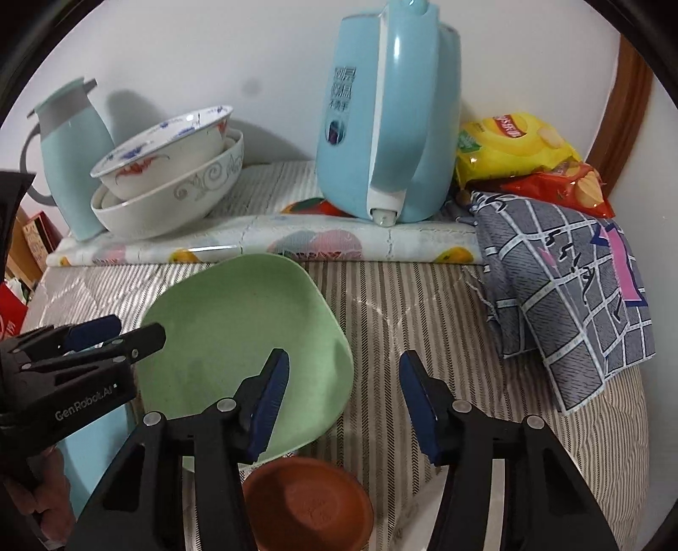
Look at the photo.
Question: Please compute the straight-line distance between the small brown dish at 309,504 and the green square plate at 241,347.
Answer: 117mm.

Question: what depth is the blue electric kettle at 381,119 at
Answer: 124mm.

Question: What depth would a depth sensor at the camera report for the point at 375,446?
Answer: 144mm.

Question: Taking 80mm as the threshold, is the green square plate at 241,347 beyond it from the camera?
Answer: Yep.

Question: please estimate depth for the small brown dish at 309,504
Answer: 114mm.

